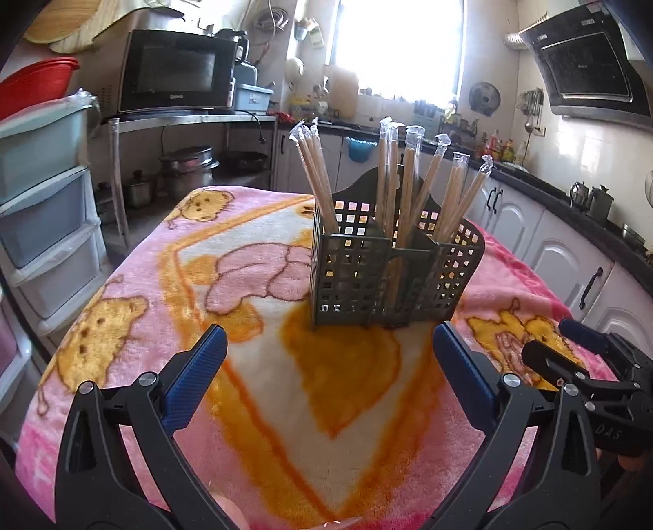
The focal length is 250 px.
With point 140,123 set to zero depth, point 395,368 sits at -25 cm.
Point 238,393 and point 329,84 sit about 213 cm from each other.
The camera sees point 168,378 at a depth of 7 cm.
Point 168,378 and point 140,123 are 73 cm apart.
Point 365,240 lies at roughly 21 cm from the camera.
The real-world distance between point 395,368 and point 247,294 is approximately 18 cm.
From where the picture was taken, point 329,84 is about 166 cm away.
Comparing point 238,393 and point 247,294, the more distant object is point 247,294.
